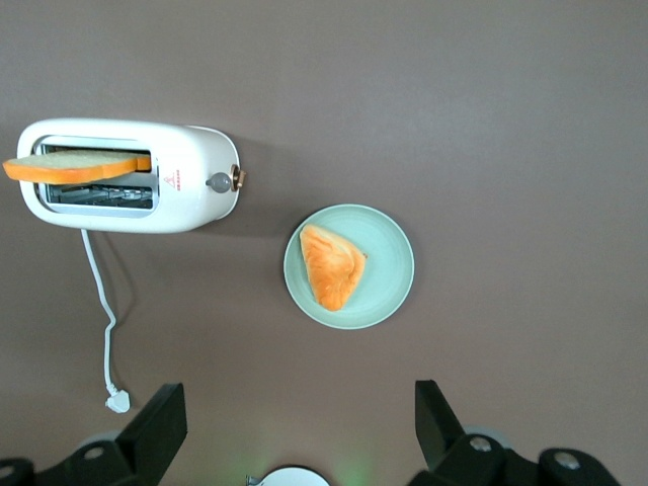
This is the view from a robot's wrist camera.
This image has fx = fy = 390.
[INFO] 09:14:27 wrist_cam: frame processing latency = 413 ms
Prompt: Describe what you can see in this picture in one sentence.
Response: A white toaster with a slice of bread in one slot sits beside a pale green plate holding a piece of golden bread or pastry, with dark gripper parts at the bottom edge.

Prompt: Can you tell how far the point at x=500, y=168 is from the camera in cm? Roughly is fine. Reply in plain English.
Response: Maybe 57 centimetres.

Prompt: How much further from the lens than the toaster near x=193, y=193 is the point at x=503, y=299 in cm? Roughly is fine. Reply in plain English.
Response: Roughly 17 centimetres farther from the camera.

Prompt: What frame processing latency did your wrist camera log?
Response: The logged frame processing latency was 413 ms.

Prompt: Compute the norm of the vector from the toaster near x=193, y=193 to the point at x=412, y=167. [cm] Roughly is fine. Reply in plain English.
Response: Straight line: 31 centimetres.

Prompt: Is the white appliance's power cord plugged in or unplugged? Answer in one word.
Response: Unplugged

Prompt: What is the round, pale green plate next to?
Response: The plate is next to the white toaster.

